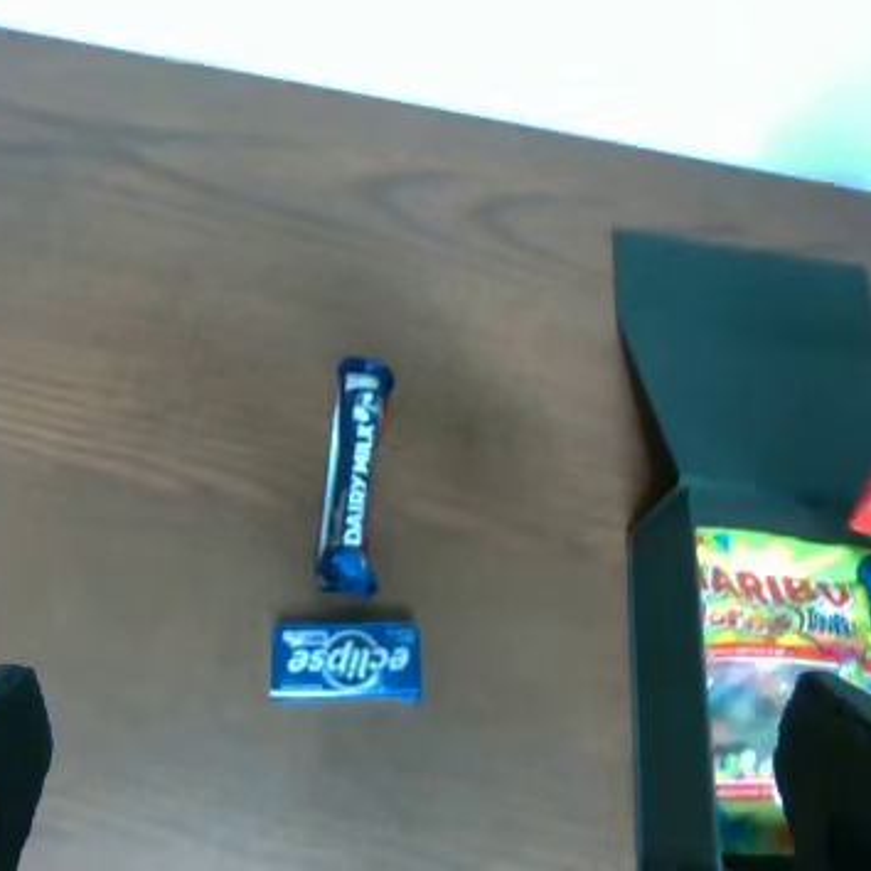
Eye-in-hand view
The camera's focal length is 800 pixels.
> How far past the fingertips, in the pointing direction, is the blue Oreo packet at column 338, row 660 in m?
0.244
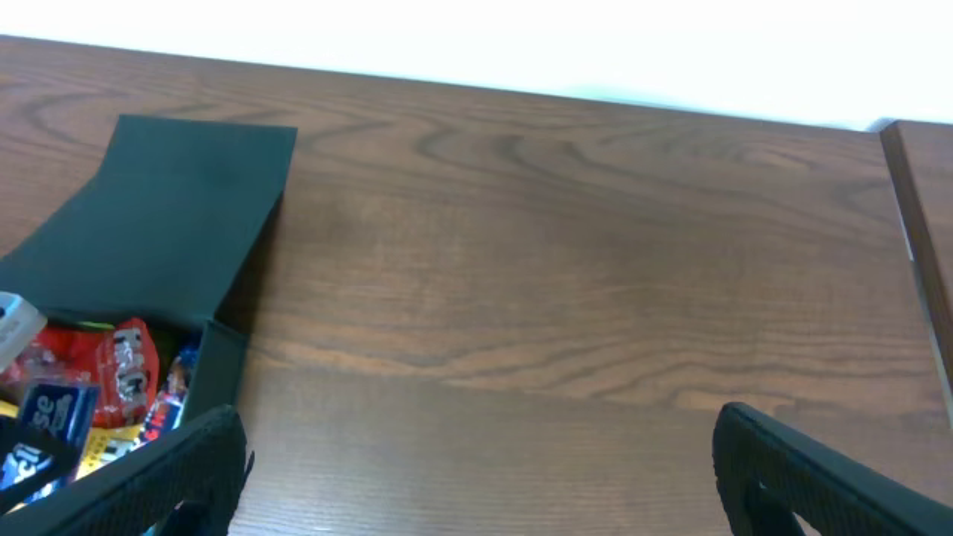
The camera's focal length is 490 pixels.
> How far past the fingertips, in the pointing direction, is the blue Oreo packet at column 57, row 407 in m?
0.178
